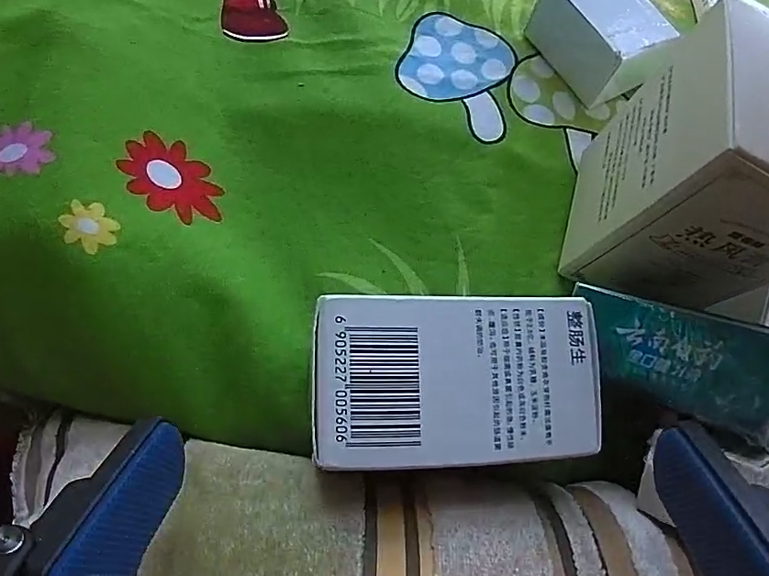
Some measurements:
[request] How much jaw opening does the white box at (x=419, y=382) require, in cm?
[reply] Looks like 4 cm.
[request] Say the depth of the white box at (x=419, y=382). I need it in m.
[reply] About 0.12 m from the camera.
